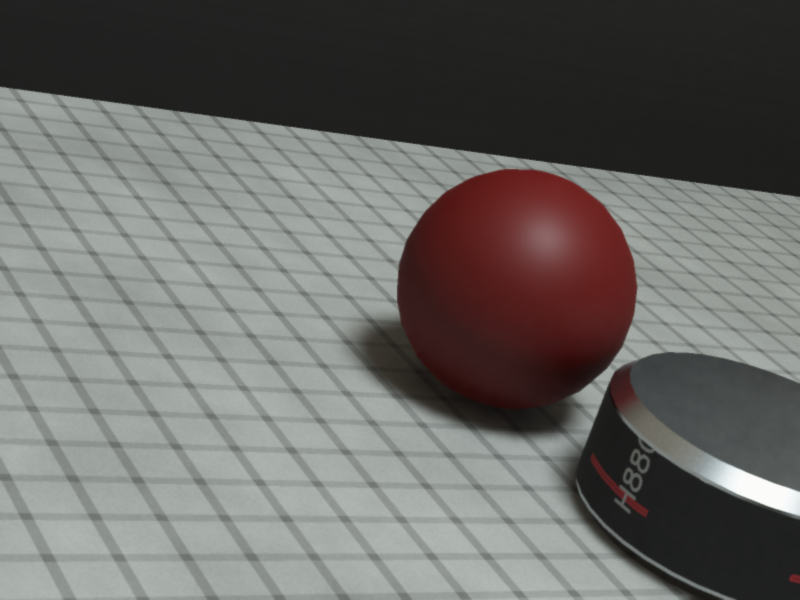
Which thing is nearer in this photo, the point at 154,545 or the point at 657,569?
the point at 154,545

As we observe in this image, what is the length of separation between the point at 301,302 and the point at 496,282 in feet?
0.283

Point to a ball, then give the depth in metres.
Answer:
(516, 288), 0.478 metres

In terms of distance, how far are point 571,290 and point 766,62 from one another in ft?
1.592

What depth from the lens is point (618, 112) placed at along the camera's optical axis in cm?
90.1

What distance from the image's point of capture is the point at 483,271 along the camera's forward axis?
480 mm

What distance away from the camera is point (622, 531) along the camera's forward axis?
0.454 meters

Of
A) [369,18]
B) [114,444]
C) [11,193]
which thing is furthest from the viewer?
[369,18]

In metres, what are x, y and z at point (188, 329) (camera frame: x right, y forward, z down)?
(-0.058, 0.503, 0.008)

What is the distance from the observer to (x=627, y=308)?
49.6 centimetres

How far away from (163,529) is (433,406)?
122 millimetres

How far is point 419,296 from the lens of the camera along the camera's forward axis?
492 millimetres

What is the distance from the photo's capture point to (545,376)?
48.8 cm

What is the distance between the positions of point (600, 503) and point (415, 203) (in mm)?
226

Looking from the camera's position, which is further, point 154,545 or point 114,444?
point 114,444

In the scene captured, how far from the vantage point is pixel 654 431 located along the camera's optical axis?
1.471 feet

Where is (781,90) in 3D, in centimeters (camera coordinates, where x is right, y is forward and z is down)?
(19.6, 94.3, -10.8)

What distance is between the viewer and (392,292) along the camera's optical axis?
0.576 m
